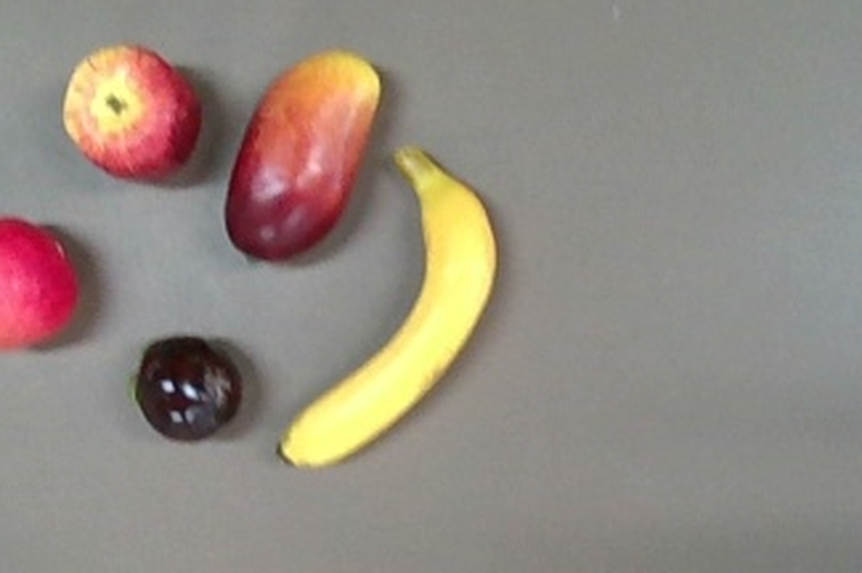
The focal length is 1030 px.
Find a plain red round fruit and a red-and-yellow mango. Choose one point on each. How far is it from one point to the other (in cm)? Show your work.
Plain red round fruit: at (3, 279), depth ≈ 55.9 cm
Red-and-yellow mango: at (301, 152), depth ≈ 54.0 cm
Offset across the image ≈ 17.6 cm
Depth offset = 55.9 - 54.0 = 1.9 cm
Straight-line distance = sqrt(offset across the image^2 + depth offset^2) = sqrt(17.6^2 + 1.9^2) = 17.7 cm
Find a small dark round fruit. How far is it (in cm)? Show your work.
Location: (186, 391)
Edge pixels: (136, 389), (240, 389)
Span in the image = 240 - 136 = 104 px
Real span ≈ 5.7 cm
Depth = focal length * real span / span in the image = 1030 * 5.7 / 104 = 56.5 cm
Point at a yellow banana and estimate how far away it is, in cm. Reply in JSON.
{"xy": [415, 327], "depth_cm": 56.6}
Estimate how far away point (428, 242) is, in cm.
56.9
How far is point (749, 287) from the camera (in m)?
0.580
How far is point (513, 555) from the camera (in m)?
0.612
